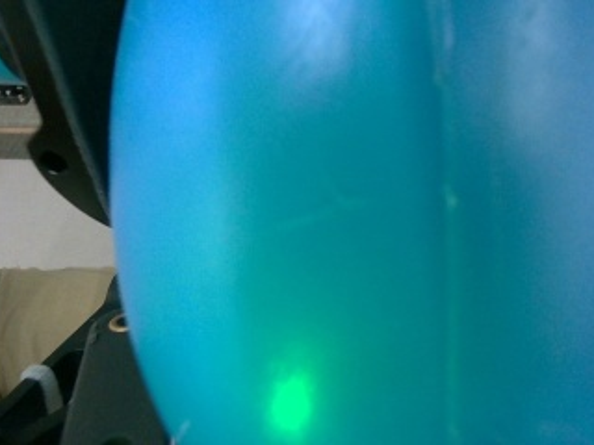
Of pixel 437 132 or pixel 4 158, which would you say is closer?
pixel 437 132

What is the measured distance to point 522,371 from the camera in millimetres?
50

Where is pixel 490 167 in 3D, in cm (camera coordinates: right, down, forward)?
(2.2, -0.6, 4.7)

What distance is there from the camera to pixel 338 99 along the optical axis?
0.046m

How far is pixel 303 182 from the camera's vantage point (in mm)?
48

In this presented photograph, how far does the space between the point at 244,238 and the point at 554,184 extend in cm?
3.7

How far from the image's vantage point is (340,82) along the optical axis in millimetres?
46

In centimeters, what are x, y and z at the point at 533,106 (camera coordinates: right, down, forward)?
(2.7, -1.3, 4.6)

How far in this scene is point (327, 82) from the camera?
0.151 ft

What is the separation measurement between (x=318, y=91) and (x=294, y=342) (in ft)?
0.100

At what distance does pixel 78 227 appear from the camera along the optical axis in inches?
45.82

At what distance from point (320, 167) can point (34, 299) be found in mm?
459

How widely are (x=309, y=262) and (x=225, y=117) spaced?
2.0cm

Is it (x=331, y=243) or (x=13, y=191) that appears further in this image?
(x=13, y=191)

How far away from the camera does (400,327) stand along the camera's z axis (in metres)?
0.049

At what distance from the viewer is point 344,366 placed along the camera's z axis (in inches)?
1.98

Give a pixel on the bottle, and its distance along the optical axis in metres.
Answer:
(403, 223), 0.048 metres
